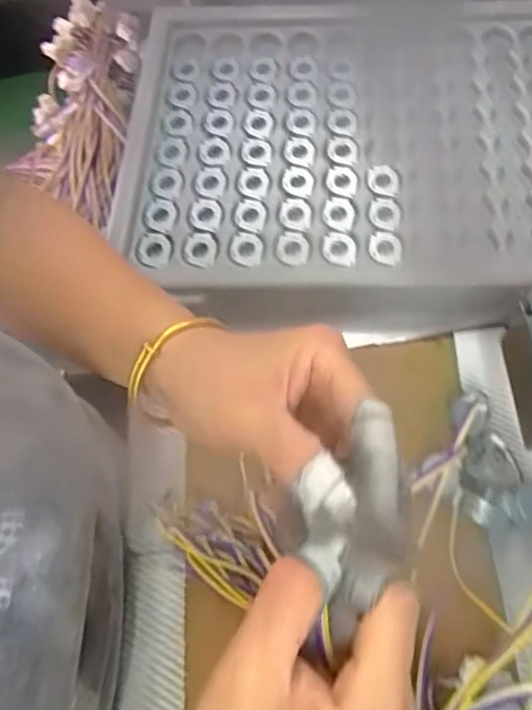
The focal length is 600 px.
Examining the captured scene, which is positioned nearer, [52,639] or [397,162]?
[52,639]

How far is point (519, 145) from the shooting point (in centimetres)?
45.4

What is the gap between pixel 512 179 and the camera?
1.484 ft

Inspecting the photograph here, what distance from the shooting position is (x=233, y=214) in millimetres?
472

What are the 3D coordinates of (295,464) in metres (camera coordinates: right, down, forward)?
(0.013, 0.036, 0.234)

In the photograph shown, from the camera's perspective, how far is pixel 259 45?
52.4 centimetres

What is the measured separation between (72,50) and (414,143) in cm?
50.0

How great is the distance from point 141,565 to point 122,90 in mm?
554

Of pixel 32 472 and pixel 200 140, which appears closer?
pixel 32 472

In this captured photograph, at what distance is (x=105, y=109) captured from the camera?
0.636m

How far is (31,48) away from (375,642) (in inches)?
36.44

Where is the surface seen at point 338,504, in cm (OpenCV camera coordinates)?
(2.8, 5.0, 23.1)

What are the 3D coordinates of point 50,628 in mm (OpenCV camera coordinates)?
(-73, 90, 256)

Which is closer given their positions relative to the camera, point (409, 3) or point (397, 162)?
point (397, 162)

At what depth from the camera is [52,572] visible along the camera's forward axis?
25.9 centimetres

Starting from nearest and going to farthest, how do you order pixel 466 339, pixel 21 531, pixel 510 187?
pixel 21 531 → pixel 466 339 → pixel 510 187

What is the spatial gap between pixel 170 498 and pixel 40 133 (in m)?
0.641

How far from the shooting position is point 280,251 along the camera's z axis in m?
0.460

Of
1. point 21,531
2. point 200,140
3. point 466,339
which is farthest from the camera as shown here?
point 200,140

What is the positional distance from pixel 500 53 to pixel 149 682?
54.5cm

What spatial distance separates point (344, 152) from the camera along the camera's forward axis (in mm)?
472

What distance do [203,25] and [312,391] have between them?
437 mm

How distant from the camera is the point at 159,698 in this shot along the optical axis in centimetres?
41.6
